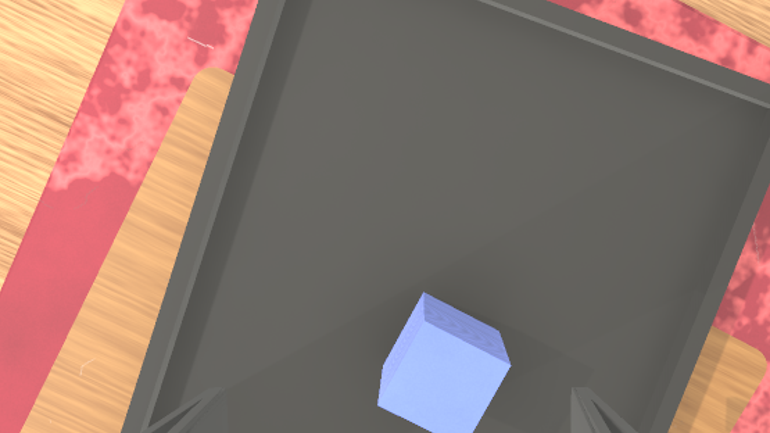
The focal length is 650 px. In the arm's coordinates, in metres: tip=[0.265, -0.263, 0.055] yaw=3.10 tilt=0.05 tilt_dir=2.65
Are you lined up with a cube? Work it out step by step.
Cube: pixel (443, 371)
Going straight down, the gripper lands at: (409, 251)
Gap right in the image ≈ 0.013 m
Gap up in the image ≈ -0.037 m
Image right, in the arm's axes = (cos(yaw), sin(yaw)) = (cos(3.10), sin(3.10)) = (-0.999, 0.042)
Image up, in the arm's axes = (-sin(yaw), cos(yaw)) = (-0.042, -0.999)
Move = gap right · image right + gap up · image up = 0.013 · (-0.999, 0.042) + (-0.037) · (-0.042, -0.999) = (-0.011, 0.038) m
Target = tip + move = (0.265, -0.263) + (-0.011, 0.038) = (0.254, -0.225) m
Length of the move = √((-0.011)² + 0.038²) = 0.040 m
Lined up (within 0.02 m)? 0.040 ≥ 0.02, so no
